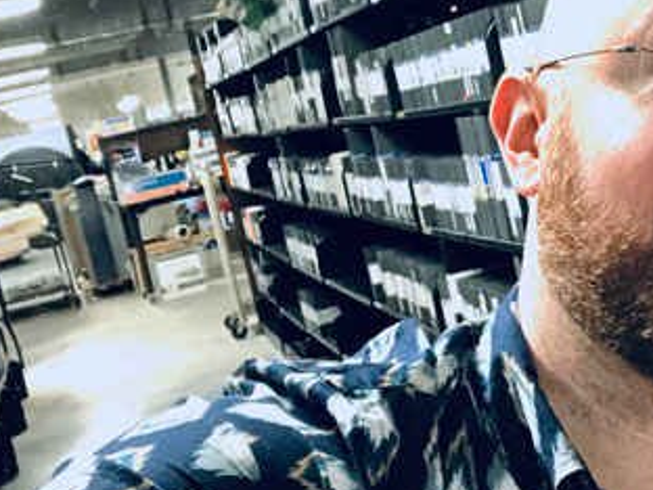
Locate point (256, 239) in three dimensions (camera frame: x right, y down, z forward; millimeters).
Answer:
(-530, -45, 8136)

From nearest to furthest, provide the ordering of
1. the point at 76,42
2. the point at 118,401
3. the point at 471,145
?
1. the point at 471,145
2. the point at 118,401
3. the point at 76,42

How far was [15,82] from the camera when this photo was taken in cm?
1846

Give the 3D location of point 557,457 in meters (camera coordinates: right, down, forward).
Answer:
(0.20, 0.19, 0.88)

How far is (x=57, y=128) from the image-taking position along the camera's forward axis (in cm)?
2818

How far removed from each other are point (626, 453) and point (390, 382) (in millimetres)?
228

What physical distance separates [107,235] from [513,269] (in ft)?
32.8

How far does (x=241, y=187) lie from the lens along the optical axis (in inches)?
328

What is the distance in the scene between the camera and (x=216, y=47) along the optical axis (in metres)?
8.50

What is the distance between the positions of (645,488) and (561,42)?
46cm

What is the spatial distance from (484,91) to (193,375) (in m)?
4.59

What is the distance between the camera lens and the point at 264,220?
25.7 feet

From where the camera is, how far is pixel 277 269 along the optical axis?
788cm

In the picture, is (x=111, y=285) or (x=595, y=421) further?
(x=111, y=285)

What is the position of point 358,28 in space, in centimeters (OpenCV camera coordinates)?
(15, -101, 478)

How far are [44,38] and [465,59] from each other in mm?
10820

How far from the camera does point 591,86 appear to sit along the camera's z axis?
3.22 ft

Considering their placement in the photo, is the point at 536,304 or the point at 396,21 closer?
the point at 536,304

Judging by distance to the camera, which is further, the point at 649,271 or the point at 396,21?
the point at 396,21

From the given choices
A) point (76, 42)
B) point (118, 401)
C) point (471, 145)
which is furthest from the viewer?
point (76, 42)

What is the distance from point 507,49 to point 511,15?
0.36ft

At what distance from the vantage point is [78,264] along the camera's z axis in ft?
46.8

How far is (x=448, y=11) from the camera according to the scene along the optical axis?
4531 mm
